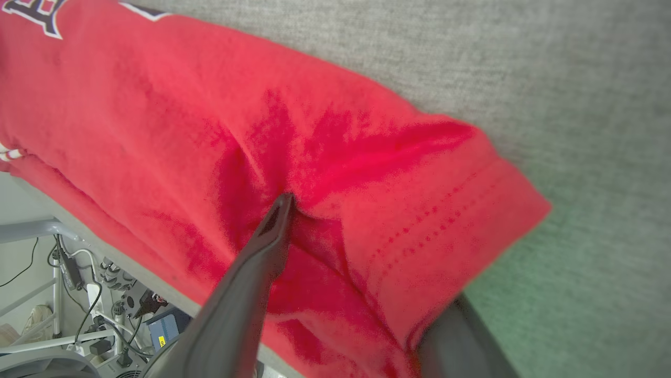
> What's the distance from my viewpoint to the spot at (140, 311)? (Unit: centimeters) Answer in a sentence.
It's 51.0 centimetres away.
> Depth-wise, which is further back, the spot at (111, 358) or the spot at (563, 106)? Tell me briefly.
Looks like the spot at (111, 358).
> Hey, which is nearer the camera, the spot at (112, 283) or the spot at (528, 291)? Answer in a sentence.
The closer one is the spot at (528, 291).
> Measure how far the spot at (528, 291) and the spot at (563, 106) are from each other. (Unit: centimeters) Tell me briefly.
About 5.2 centimetres, straight-line.
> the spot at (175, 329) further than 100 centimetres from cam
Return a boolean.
false
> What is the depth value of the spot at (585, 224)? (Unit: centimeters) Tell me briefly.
Roughly 6.3 centimetres from the viewpoint.
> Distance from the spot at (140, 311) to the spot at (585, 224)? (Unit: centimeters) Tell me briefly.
Straight line: 68.7 centimetres.
